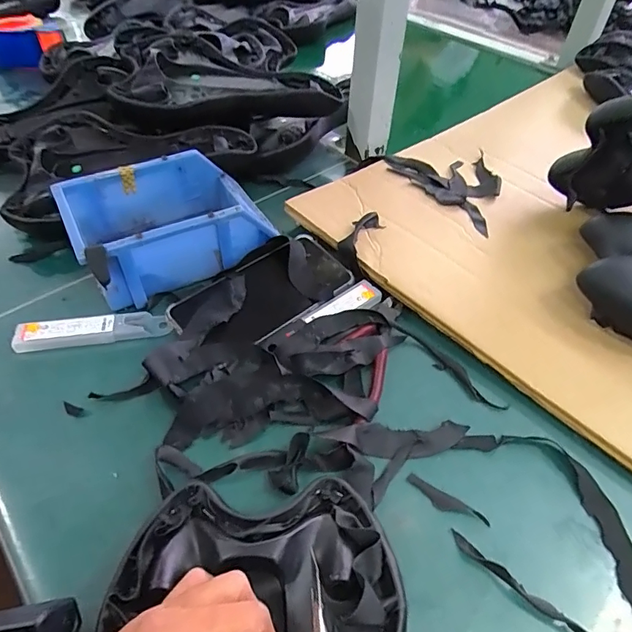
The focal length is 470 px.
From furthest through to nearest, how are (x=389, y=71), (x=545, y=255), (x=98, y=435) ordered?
(x=389, y=71), (x=545, y=255), (x=98, y=435)

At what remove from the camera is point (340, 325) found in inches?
16.26

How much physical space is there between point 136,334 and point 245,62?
0.414 meters

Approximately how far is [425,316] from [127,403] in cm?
26.5

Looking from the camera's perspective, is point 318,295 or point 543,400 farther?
point 318,295

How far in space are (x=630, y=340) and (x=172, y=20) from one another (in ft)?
2.585

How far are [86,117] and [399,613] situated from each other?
1.885 feet

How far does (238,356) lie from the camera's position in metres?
0.388

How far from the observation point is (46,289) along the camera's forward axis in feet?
1.474

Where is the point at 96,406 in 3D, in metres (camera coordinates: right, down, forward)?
(-0.173, 0.072, 0.368)

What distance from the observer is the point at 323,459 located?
334 mm

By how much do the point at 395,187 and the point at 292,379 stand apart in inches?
11.73

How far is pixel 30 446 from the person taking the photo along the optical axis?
34.3 centimetres

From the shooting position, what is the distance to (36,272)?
47.1 cm

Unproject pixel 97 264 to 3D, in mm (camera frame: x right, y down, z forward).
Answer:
(-174, -41, 372)

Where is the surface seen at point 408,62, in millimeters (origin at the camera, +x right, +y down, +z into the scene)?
(285, -786, 1444)

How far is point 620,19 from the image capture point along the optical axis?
3.153 feet

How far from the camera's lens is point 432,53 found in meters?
1.431

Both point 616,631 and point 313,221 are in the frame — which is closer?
point 616,631

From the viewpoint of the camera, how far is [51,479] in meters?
0.328

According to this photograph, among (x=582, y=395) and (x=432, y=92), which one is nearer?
(x=582, y=395)

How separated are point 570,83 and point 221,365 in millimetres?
753

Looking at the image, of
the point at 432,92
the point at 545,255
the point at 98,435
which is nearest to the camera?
the point at 98,435
